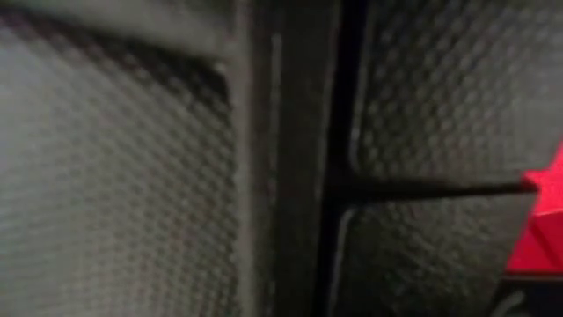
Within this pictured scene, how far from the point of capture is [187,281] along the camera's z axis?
3.8 centimetres

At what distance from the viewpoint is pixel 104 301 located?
37 mm
